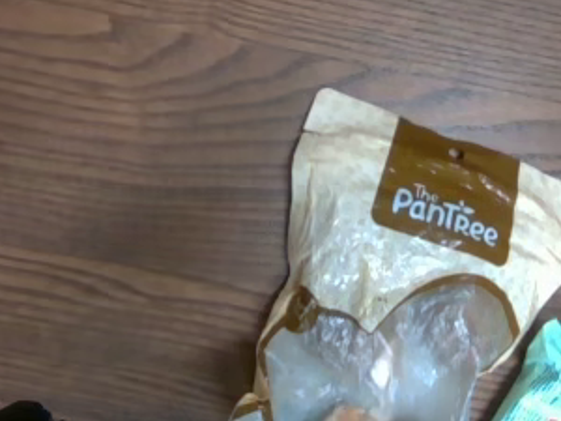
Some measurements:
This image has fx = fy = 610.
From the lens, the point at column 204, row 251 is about 31.6 cm away.
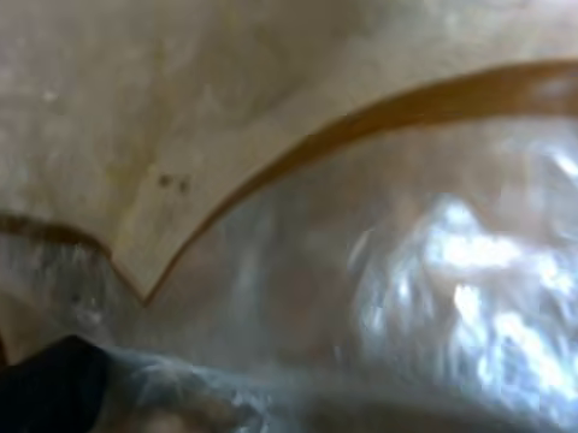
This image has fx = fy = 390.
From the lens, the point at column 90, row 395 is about 8.9 cm away.
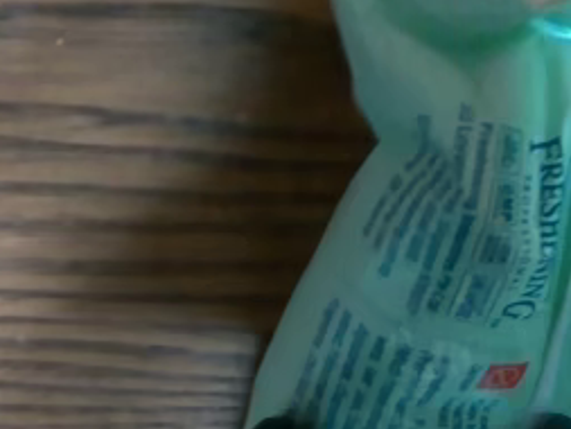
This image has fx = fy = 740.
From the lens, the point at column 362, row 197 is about 8.5 cm away.
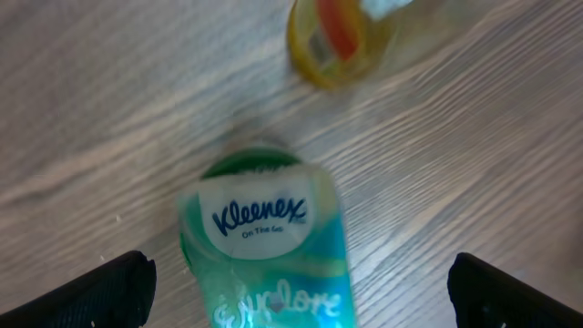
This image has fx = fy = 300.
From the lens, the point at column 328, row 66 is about 19.6 cm away.
